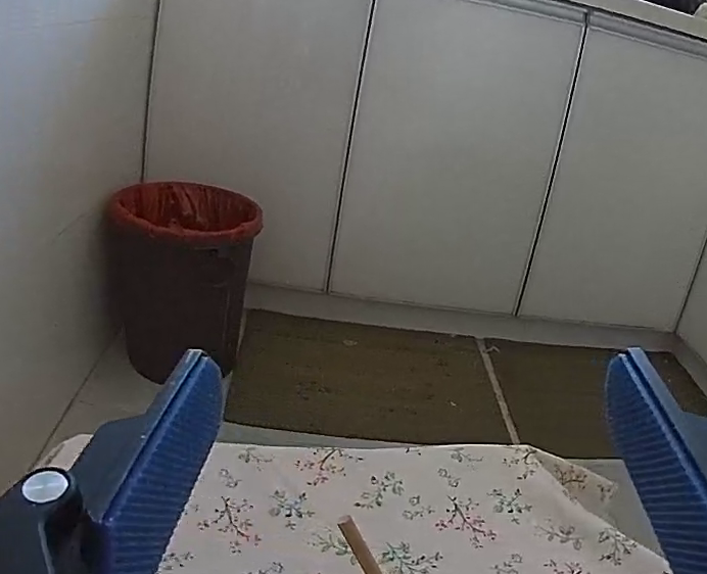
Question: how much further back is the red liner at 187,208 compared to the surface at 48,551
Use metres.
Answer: about 1.053 metres

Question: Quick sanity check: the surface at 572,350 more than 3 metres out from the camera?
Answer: nope

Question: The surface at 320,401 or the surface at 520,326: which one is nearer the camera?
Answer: the surface at 320,401

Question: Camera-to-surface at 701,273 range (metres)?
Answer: about 1.247 metres

